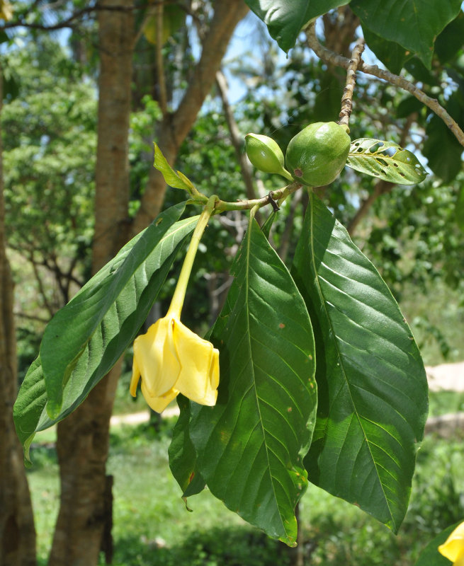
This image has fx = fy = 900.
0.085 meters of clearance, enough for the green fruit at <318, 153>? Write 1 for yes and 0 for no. 1
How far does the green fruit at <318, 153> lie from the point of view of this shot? About 539 millimeters.
